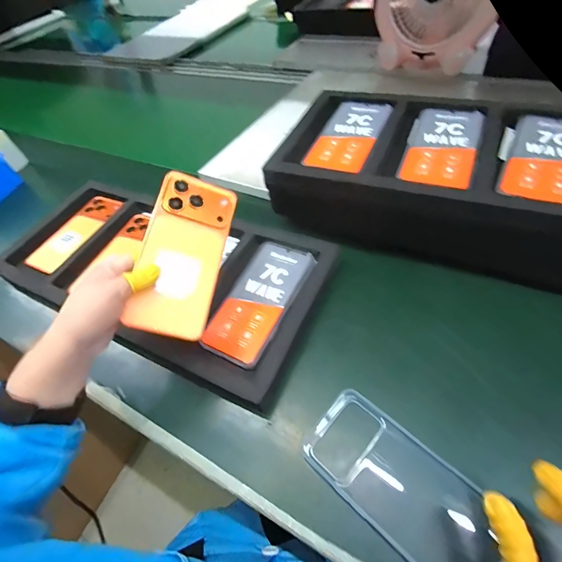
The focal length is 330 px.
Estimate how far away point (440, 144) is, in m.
0.40
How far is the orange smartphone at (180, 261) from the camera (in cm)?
32.9
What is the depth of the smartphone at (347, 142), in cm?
44.0
